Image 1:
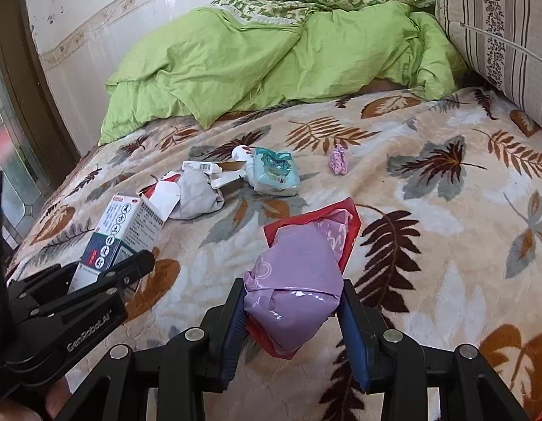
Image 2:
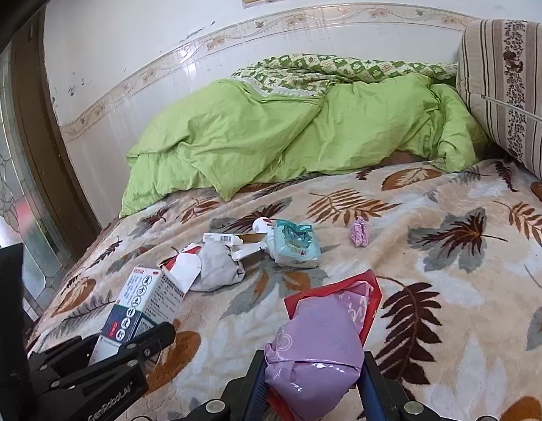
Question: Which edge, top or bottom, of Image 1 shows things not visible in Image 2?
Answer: Bottom.

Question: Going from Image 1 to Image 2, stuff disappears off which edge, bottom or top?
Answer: Bottom.

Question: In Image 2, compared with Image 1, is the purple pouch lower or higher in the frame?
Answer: Lower.

